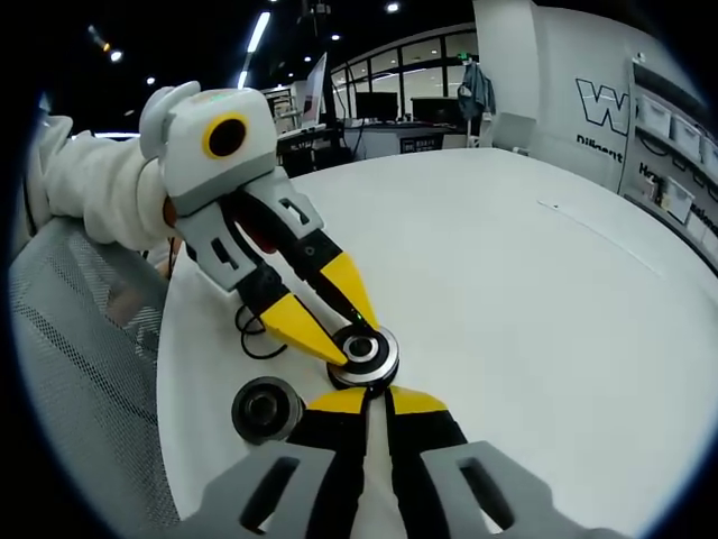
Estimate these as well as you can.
Depth comparison of the point at (293, 336) and the point at (490, 295): the farther is the point at (490, 295).
The estimated distance from the point at (279, 181) to the point at (293, 336) is 9.4cm.
Subtracting the depth of the point at (315, 273) from that of the point at (435, 128) gives 169.8cm.
Checking the point at (565, 282) against the point at (279, 181), the farther from the camera turns out to be the point at (565, 282).
Looking through the camera, the point at (327, 163) is about 254.1cm away.
The Euclidean distance from the point at (315, 273) to the point at (490, 295) measures 13.6cm.
